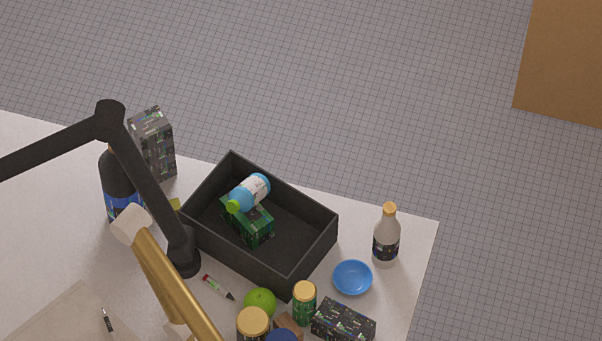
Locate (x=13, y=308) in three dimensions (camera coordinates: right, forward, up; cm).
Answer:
(-64.2, 362.1, -30.9)

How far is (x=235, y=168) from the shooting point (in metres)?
3.75

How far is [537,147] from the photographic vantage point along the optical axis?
472.3 centimetres

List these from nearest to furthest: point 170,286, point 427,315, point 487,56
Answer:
point 170,286
point 427,315
point 487,56

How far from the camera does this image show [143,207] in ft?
12.12

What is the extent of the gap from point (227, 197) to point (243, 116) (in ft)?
3.65

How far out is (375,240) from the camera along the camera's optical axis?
3593mm

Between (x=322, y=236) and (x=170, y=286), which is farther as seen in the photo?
(x=322, y=236)

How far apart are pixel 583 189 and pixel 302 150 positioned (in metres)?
0.82

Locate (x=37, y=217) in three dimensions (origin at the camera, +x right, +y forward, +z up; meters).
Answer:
(-0.610, 3.743, -0.109)

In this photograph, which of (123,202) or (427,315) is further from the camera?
(427,315)

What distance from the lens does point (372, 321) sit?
3529 mm

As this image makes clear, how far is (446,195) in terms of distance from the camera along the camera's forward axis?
4637 millimetres

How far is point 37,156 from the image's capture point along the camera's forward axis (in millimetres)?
3221

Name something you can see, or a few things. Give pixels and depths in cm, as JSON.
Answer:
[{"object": "can", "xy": [304, 302], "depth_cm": 349.4}, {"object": "box", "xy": [249, 223], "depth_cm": 364.7}]

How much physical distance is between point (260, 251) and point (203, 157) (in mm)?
1045

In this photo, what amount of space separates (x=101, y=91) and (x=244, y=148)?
1.551 ft

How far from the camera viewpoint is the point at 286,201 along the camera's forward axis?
3715 mm
